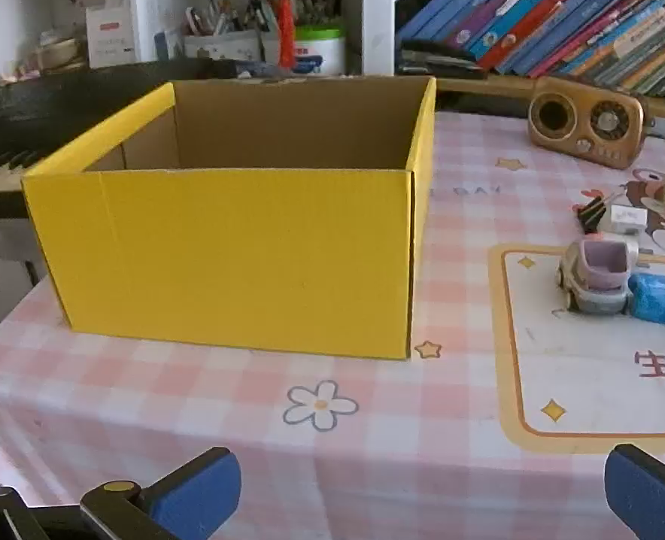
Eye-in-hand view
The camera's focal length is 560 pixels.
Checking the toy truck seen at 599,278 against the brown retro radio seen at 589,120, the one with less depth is the toy truck.
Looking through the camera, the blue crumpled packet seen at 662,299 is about 13.0 inches away.
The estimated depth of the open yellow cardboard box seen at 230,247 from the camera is 11.8 inches.
